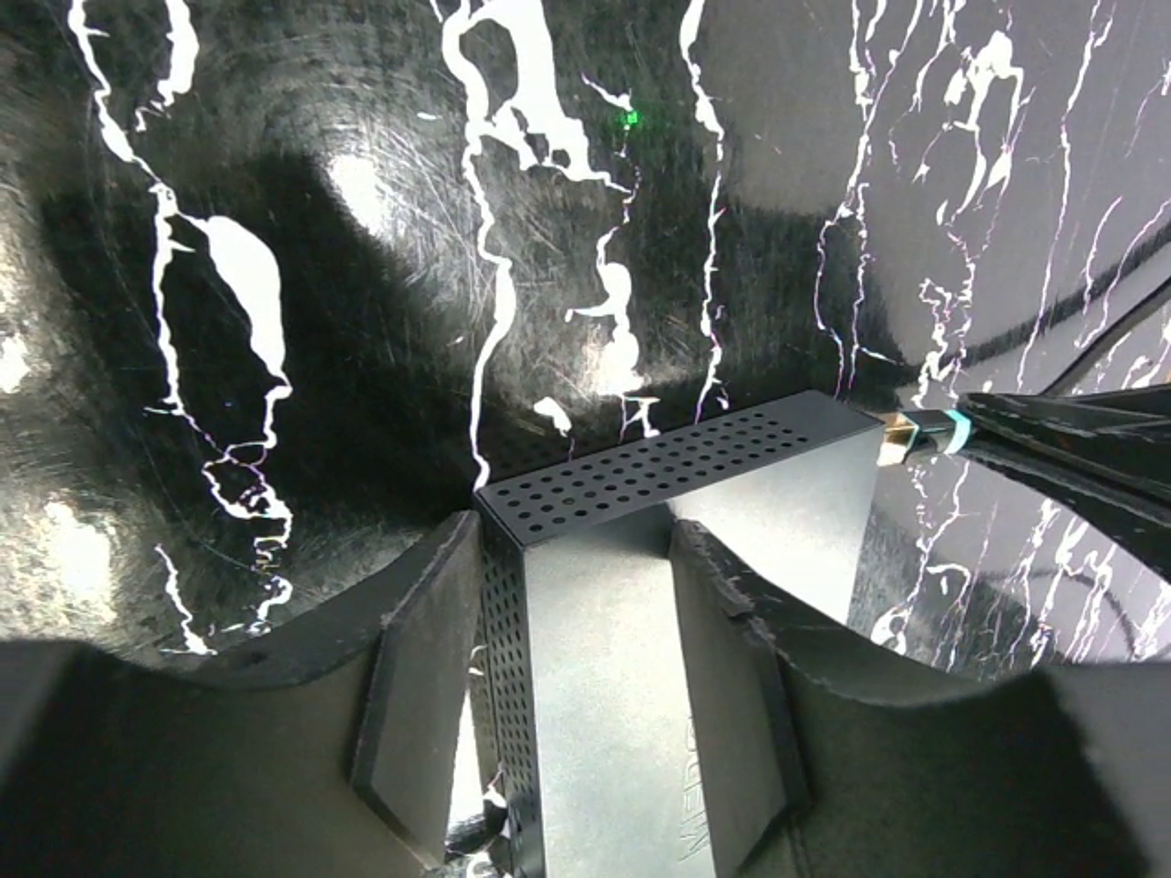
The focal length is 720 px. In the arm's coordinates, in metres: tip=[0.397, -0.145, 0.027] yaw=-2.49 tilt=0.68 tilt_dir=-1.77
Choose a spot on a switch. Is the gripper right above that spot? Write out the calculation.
Switch: pixel (604, 641)
Going straight down, the gripper lands at: (579, 538)
Error right in the image ≈ 0.002 m
Error up in the image ≈ -0.022 m
Image right, in the arm's axes = (cos(yaw), sin(yaw)) = (cos(-2.49), sin(-2.49)) = (-0.795, -0.606)
Image up, in the arm's axes = (-sin(yaw), cos(yaw)) = (0.606, -0.795)
Move = error right · image right + error up · image up = 0.002 · (-0.795, -0.606) + (-0.022) · (0.606, -0.795) = (-0.015, 0.016) m
New position = tip + move = (0.397, -0.145) + (-0.015, 0.016) = (0.382, -0.129) m
Distance to move = √((-0.015)² + 0.016²) = 0.022 m
Lined up (within 0.02 m)? 0.022 ≥ 0.02, so no
